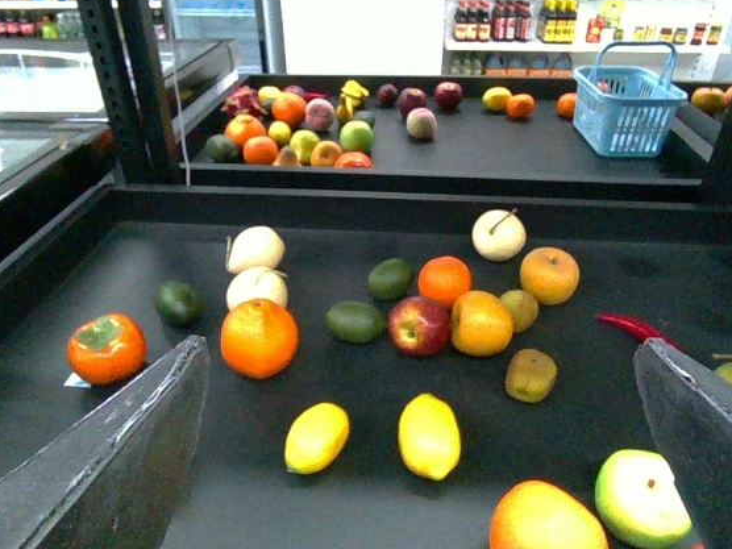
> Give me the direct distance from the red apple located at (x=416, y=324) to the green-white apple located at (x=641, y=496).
30.1cm.
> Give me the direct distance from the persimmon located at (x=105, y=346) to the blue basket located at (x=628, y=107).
118.7cm.
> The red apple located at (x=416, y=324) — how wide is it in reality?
8.0cm.
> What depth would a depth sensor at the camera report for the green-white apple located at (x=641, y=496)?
46.9cm.
